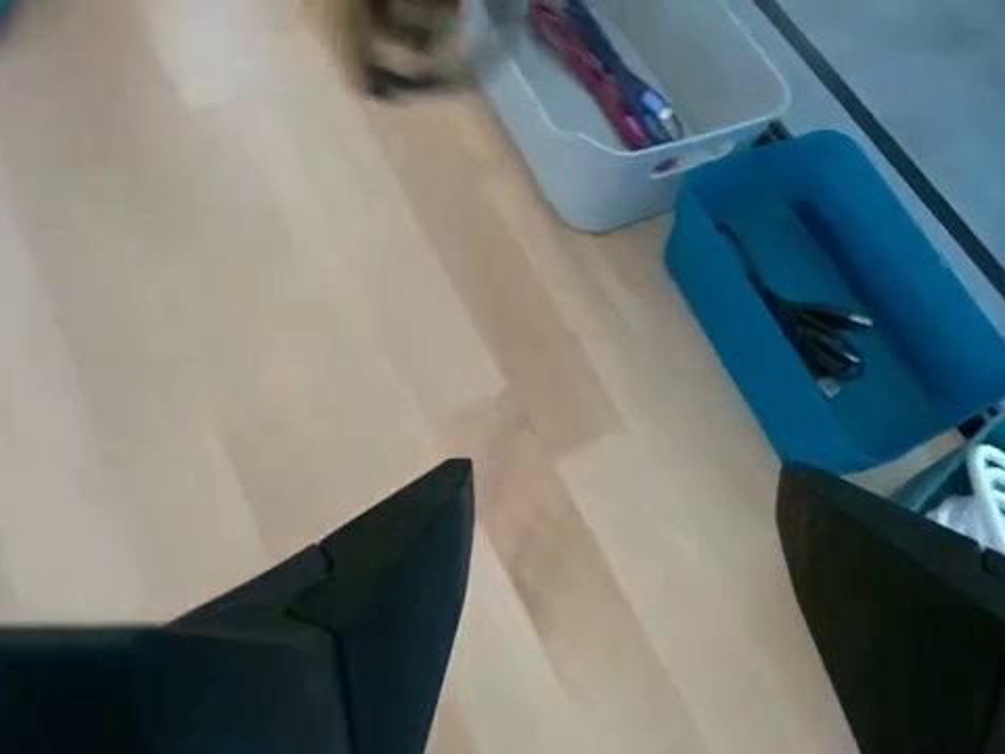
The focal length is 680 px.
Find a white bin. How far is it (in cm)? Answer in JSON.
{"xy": [685, 45], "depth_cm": 44.6}
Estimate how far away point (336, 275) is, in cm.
37.3
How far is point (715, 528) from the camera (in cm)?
35.8
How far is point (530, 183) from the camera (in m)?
0.428
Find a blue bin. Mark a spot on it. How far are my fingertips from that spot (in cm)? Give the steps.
Where the fingertips would meet: at (633, 489), depth ≈ 10.9 cm
Blue bin: at (844, 252), depth ≈ 43.8 cm
Ahead = object depth − fingertip depth = 43.8 − 10.9 = 32.9 cm
Right of the fingertips ≈ 16.9 cm
Down from the fingertips ≈ -9.7 cm
Distance = √(ahead² + right² + down²) = √(32.9² + 16.9² + (-9.7)²) = 38.2 cm
